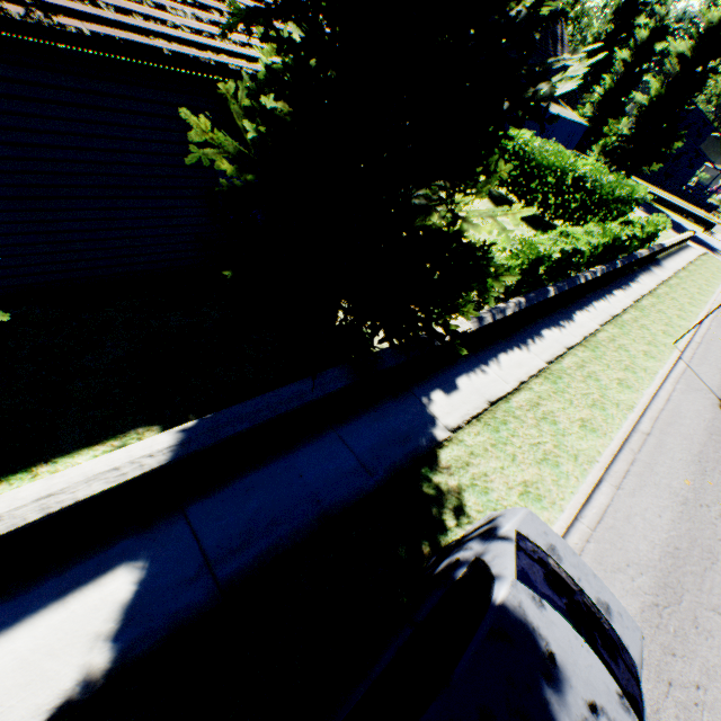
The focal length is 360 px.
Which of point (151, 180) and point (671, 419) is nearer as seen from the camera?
point (151, 180)

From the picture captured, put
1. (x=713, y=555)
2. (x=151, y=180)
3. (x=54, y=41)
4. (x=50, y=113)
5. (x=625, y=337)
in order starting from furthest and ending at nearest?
1. (x=625, y=337)
2. (x=713, y=555)
3. (x=151, y=180)
4. (x=50, y=113)
5. (x=54, y=41)

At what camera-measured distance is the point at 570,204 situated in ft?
55.5

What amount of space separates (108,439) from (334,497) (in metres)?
2.89

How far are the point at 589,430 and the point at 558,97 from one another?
79.8 m

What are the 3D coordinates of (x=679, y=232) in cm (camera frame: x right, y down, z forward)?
(2596, -1039, 2930)

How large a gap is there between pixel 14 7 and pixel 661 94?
47.9 meters

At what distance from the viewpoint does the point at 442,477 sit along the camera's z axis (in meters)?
5.45

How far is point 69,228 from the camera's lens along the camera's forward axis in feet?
17.4

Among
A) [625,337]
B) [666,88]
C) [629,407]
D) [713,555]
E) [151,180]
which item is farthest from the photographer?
[666,88]

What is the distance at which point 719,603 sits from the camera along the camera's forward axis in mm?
5520

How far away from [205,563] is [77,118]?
221 inches

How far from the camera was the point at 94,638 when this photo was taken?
316 cm

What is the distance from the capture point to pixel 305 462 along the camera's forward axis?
4.94 m

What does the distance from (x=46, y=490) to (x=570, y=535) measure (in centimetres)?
665

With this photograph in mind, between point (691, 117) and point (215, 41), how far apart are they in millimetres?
78736

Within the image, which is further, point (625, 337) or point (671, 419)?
point (625, 337)

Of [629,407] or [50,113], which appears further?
[629,407]

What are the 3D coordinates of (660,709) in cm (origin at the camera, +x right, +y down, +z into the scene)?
(353, 410, 424)

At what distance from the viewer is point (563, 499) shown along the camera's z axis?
5.87m

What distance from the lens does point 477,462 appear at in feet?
19.2

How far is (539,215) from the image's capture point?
18.1 meters

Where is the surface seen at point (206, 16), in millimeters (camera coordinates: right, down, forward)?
(-2071, -4635, 4855)
